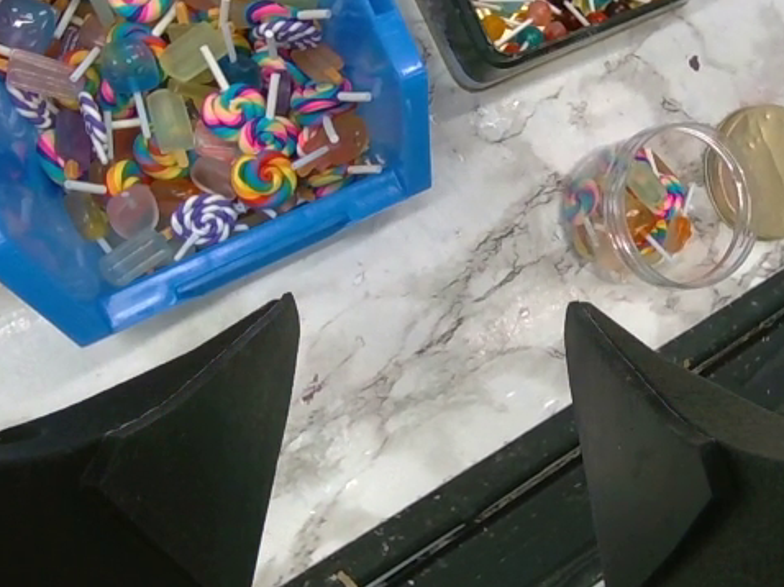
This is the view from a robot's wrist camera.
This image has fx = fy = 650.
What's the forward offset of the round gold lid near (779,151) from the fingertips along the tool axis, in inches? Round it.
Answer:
8 inches.
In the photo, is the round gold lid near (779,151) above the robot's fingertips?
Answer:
Yes.
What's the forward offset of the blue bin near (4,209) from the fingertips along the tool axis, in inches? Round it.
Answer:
2 inches.
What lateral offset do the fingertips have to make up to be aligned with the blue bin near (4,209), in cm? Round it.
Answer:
Left 13 centimeters.
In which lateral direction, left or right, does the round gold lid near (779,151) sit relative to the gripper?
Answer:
Right.
